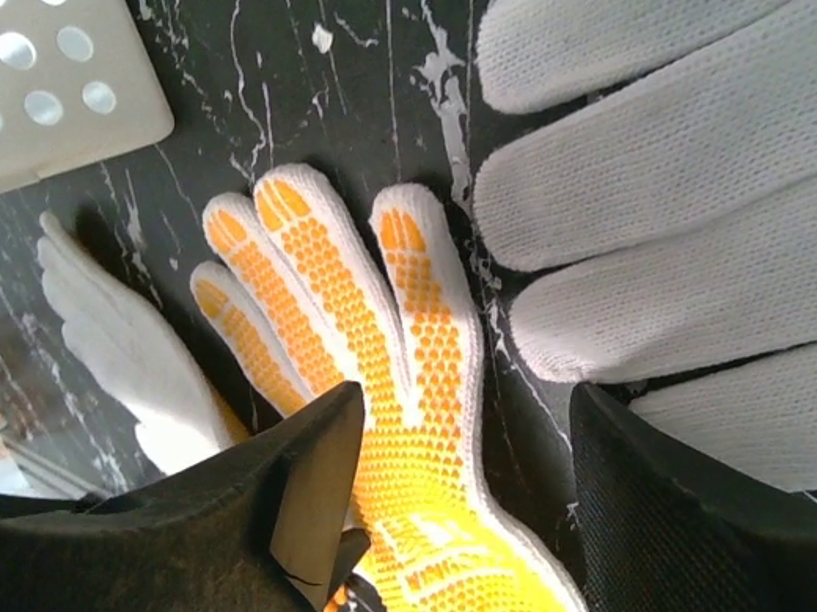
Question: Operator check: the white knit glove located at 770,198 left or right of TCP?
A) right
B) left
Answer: A) right

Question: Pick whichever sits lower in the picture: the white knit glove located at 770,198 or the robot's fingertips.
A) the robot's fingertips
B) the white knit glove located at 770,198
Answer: A) the robot's fingertips

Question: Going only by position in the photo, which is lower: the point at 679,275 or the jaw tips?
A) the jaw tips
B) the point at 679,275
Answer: A) the jaw tips

